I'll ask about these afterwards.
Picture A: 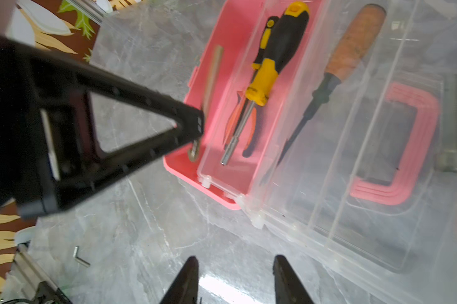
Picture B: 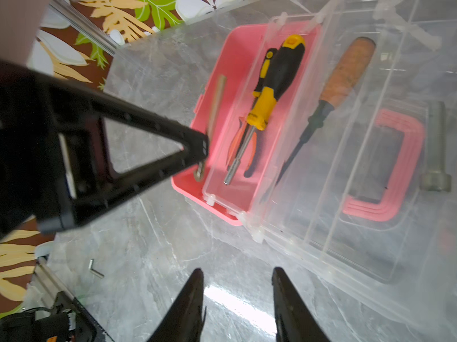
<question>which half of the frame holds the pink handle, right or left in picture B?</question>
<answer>Right.</answer>
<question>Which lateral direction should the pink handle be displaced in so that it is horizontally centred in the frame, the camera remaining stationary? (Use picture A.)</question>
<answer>Left.</answer>
